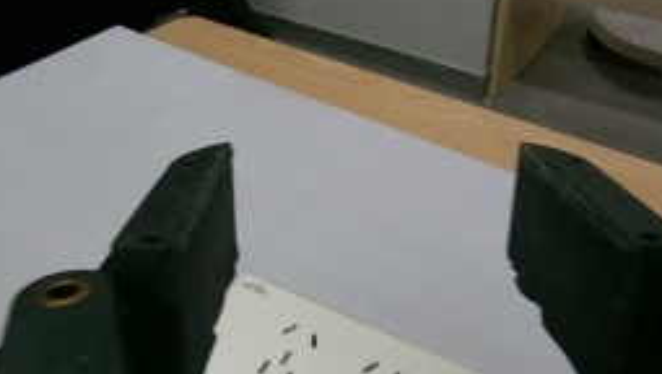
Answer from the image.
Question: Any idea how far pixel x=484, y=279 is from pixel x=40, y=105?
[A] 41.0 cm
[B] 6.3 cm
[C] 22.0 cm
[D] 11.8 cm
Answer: A

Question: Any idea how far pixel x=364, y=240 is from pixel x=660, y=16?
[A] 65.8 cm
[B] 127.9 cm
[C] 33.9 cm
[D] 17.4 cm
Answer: B

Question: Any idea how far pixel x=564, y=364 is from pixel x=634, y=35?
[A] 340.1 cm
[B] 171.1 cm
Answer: B

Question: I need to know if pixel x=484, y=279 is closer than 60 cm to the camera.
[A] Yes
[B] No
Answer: A

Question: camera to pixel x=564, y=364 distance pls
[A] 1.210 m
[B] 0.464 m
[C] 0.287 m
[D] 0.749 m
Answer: C

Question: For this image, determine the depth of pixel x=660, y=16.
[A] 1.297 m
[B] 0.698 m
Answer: A

